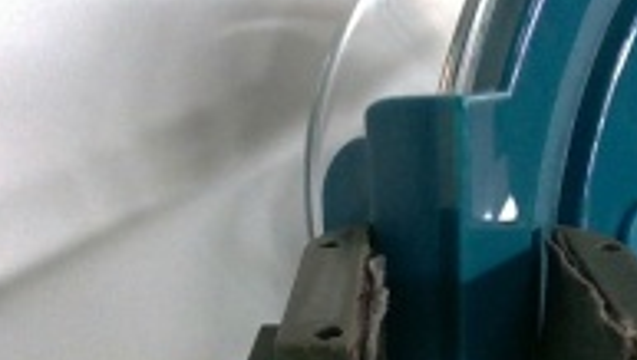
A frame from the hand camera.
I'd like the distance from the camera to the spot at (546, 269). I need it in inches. 3.8 inches
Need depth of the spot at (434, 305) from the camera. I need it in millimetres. 92 millimetres
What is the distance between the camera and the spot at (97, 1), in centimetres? 16.8 centimetres
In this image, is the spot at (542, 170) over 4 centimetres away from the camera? yes
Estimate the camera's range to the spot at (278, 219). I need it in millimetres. 173 millimetres
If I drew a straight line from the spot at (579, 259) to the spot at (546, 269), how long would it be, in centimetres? 0.8 centimetres
